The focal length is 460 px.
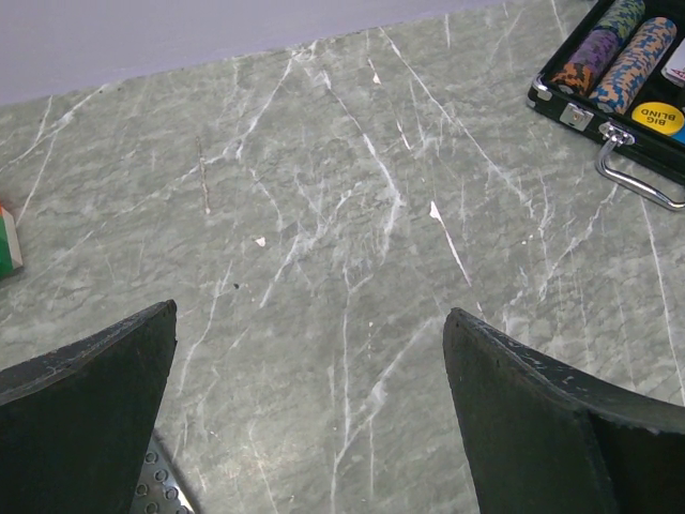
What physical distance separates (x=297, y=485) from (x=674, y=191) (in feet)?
1.54

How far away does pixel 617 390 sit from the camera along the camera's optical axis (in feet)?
0.28

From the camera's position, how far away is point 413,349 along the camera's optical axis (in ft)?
1.34

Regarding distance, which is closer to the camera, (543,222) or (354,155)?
(543,222)

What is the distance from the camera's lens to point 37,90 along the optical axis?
541 millimetres

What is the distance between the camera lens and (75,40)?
1.661ft

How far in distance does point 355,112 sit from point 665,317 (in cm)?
37.1

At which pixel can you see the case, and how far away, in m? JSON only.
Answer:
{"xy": [560, 102], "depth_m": 0.500}

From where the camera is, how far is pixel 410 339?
414 mm

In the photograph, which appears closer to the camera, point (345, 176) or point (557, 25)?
point (345, 176)

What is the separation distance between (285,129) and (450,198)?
0.653ft

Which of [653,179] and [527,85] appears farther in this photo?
[527,85]

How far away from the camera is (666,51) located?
0.54 m

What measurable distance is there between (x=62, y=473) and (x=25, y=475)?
0.01 meters

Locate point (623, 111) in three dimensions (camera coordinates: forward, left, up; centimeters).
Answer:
(48.8, -29.3, 15.1)

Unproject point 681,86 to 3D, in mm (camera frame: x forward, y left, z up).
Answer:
(527, -380, 192)

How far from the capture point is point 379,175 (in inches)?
19.44

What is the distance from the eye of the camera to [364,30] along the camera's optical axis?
0.60 metres
